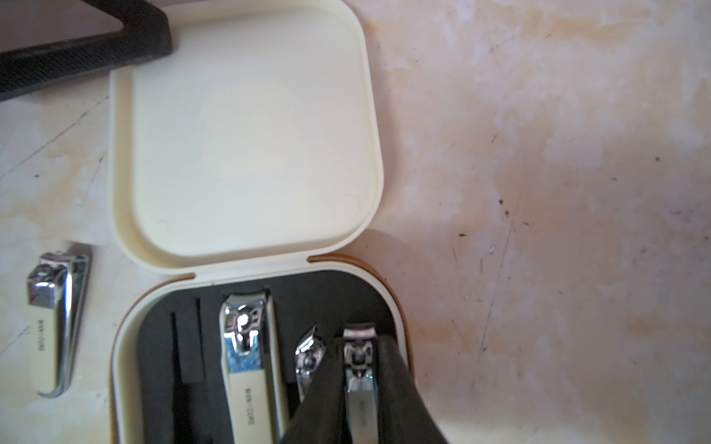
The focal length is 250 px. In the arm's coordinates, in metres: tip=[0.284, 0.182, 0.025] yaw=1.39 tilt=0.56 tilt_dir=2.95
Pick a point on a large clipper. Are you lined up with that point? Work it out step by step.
Large clipper: pixel (249, 358)
Where the gripper would land: (357, 361)
Gap right in the picture ≈ -0.041 m
Gap up in the picture ≈ 0.002 m
Picture right, in the arm's axes = (cos(yaw), sin(yaw)) = (cos(1.39), sin(1.39)) = (0.180, 0.984)
Picture up, in the arm's axes = (-sin(yaw), cos(yaw)) = (-0.984, 0.180)
Move = gap right · picture right + gap up · picture up = -0.041 · (0.180, 0.984) + 0.002 · (-0.984, 0.180) = (-0.009, -0.040) m
New position = tip + move = (0.284, 0.182) + (-0.009, -0.040) = (0.275, 0.142) m
Length of the move = √((-0.009)² + (-0.040)²) = 0.041 m
Lined up (within 0.02 m)? 0.041 ≥ 0.02, so no
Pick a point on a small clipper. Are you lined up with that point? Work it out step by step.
Small clipper: pixel (360, 388)
Where the gripper would land: (357, 361)
Gap right in the picture ≈ 0.002 m
Gap up in the picture ≈ -0.005 m
Picture right, in the arm's axes = (cos(yaw), sin(yaw)) = (cos(1.39), sin(1.39)) = (0.180, 0.984)
Picture up, in the arm's axes = (-sin(yaw), cos(yaw)) = (-0.984, 0.180)
Move = gap right · picture right + gap up · picture up = 0.002 · (0.180, 0.984) + (-0.005) · (-0.984, 0.180) = (0.005, 0.001) m
New position = tip + move = (0.284, 0.182) + (0.005, 0.001) = (0.289, 0.183) m
Length of the move = √(0.005² + 0.001²) = 0.005 m
Lined up (within 0.02 m)? 0.005 < 0.02, so yes
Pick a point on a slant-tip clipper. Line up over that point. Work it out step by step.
Slant-tip clipper: pixel (307, 358)
Where the gripper would land: (357, 361)
Gap right in the picture ≈ -0.019 m
Gap up in the picture ≈ 0.000 m
Picture right, in the arm's axes = (cos(yaw), sin(yaw)) = (cos(1.39), sin(1.39)) = (0.180, 0.984)
Picture up, in the arm's axes = (-sin(yaw), cos(yaw)) = (-0.984, 0.180)
Move = gap right · picture right + gap up · picture up = -0.019 · (0.180, 0.984) + 0.000 · (-0.984, 0.180) = (-0.003, -0.019) m
New position = tip + move = (0.284, 0.182) + (-0.003, -0.019) = (0.281, 0.163) m
Length of the move = √((-0.003)² + (-0.019)²) = 0.019 m
Lined up already (within 0.02 m)? 0.019 < 0.02, so yes
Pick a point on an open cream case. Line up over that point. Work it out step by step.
Open cream case: pixel (249, 127)
Where the gripper would land: (357, 361)
Gap right in the picture ≈ -0.048 m
Gap up in the picture ≈ 0.089 m
Picture right, in the arm's axes = (cos(yaw), sin(yaw)) = (cos(1.39), sin(1.39)) = (0.180, 0.984)
Picture up, in the arm's axes = (-sin(yaw), cos(yaw)) = (-0.984, 0.180)
Move = gap right · picture right + gap up · picture up = -0.048 · (0.180, 0.984) + 0.089 · (-0.984, 0.180) = (-0.096, -0.031) m
New position = tip + move = (0.284, 0.182) + (-0.096, -0.031) = (0.188, 0.151) m
Length of the move = √((-0.096)² + (-0.031)²) = 0.101 m
Lined up already (within 0.02 m)? 0.101 ≥ 0.02, so no
